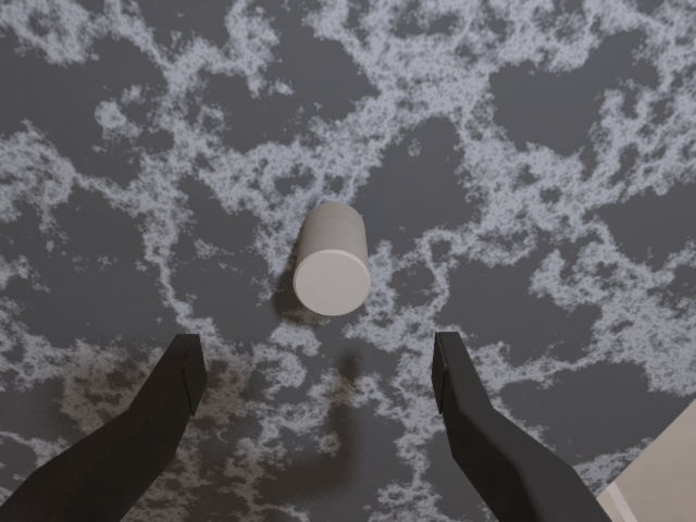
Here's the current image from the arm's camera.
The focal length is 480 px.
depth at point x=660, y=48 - 18.3 cm
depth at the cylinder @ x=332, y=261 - 16.9 cm
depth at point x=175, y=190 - 20.7 cm
